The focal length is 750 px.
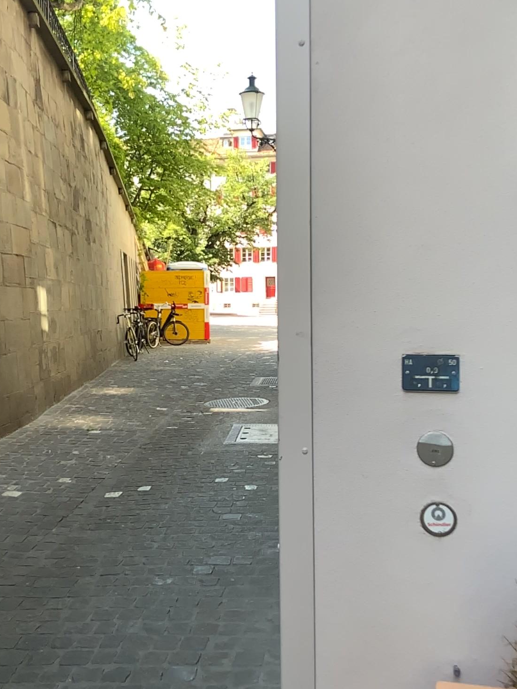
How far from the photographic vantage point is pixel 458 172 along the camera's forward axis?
1.45 m

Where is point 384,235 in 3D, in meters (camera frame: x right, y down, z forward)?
(0.25, -0.22, 1.50)

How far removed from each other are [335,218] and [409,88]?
29 cm

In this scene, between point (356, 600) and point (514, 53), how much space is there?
1124 millimetres

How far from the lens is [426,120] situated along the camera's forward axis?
1461 mm

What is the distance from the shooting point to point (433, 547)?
4.95ft

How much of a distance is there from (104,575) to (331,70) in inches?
100

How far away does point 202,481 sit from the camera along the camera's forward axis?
4.82m

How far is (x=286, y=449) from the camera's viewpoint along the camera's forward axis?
157cm

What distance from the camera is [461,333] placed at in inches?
57.9

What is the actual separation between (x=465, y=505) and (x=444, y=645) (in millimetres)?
292

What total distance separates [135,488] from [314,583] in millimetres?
3264

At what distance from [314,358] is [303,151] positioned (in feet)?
1.39

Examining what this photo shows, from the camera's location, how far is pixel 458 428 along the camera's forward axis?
1485 mm

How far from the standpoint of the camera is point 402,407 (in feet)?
4.95

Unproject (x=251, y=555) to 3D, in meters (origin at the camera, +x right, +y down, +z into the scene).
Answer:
(-0.03, 0.98, 3.49)

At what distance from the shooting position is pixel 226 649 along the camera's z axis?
2599 millimetres

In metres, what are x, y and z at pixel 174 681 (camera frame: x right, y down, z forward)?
(-0.27, 1.09, 2.42)
